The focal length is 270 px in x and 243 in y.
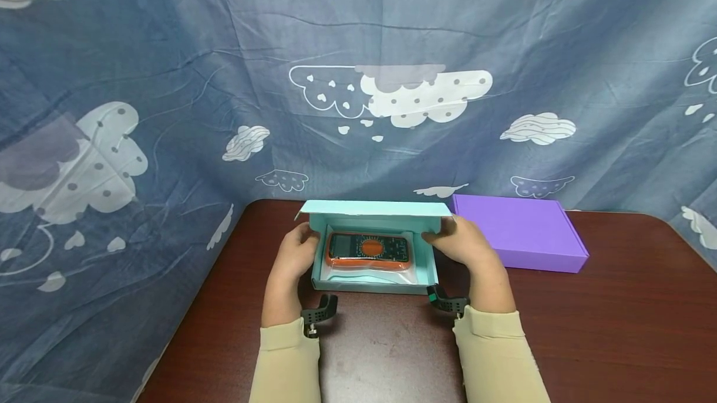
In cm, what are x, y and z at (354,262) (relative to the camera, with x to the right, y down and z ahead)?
(-0.7, 13.4, 53.3)

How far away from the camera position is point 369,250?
55.4 cm

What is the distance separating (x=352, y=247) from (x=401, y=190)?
199 millimetres

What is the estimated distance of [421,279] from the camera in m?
0.537

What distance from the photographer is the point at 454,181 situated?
661 mm

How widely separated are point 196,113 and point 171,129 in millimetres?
47

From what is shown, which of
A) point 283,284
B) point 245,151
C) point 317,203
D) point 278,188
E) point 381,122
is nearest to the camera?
point 283,284

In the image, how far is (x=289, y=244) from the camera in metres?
0.445

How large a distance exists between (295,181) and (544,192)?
583 mm

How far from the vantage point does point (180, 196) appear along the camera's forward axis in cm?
43.9

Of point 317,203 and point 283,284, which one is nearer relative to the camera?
point 283,284

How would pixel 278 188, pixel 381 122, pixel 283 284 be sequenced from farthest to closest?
1. pixel 278 188
2. pixel 381 122
3. pixel 283 284

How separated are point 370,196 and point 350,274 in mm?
213

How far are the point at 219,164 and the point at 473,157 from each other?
0.539 meters

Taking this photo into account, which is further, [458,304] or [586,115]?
[586,115]

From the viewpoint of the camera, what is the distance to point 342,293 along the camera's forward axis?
1.740 ft

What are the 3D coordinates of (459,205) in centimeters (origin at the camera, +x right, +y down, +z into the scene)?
(22.6, 1.1, 61.7)

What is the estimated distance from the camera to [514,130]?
561mm

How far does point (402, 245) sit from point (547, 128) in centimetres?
38.7

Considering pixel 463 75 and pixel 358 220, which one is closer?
pixel 463 75

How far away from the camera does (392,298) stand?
0.521 metres

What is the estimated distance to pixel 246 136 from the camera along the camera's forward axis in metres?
0.551

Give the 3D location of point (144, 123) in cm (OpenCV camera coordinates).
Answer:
(-30.3, -12.4, 37.4)
